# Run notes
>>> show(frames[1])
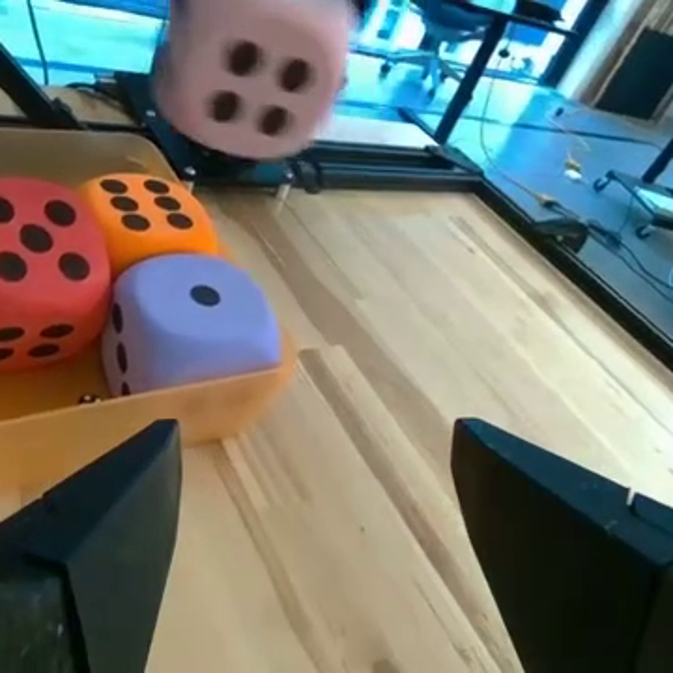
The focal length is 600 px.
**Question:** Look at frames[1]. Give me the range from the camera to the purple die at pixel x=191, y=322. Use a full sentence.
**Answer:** The image puts the purple die at pixel x=191, y=322 at a depth of 30.9cm.

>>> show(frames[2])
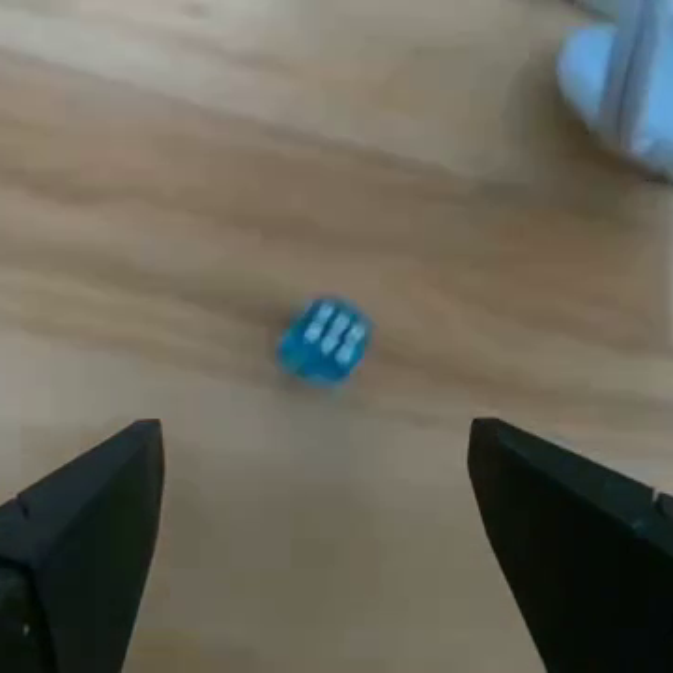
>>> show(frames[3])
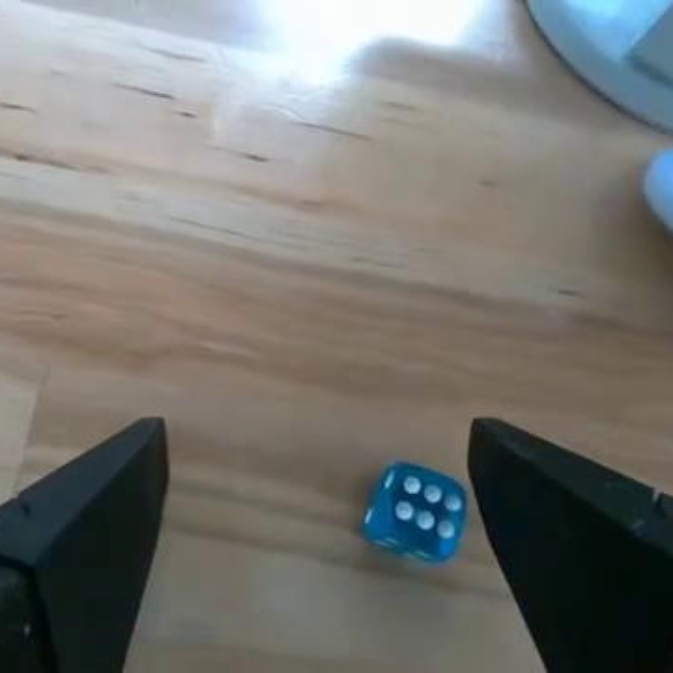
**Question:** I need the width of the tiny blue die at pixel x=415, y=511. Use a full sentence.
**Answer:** To grasp the tiny blue die at pixel x=415, y=511, the gripper must open about 1.8cm.

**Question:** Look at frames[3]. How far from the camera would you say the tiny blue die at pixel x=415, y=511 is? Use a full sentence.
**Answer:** The tiny blue die at pixel x=415, y=511 appears at a camera distance of 10.8cm.

